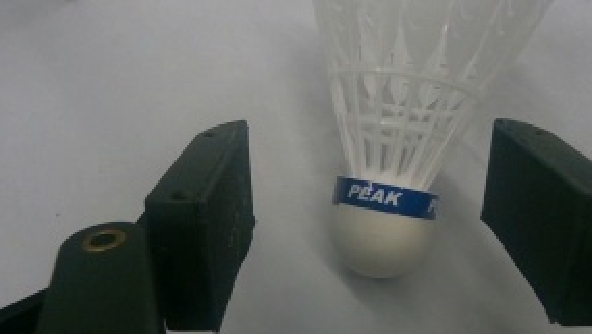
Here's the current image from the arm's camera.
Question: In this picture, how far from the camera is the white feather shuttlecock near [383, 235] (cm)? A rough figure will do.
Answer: The white feather shuttlecock near [383, 235] sits about 10 cm away.

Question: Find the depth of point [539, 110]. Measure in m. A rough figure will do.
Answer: About 0.13 m from the camera.

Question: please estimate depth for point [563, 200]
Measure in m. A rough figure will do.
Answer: About 0.07 m from the camera.

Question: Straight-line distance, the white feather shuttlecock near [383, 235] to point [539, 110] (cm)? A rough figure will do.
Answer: ~7 cm

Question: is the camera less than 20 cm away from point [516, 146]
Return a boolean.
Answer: True

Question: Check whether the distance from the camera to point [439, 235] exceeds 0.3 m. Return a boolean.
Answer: False

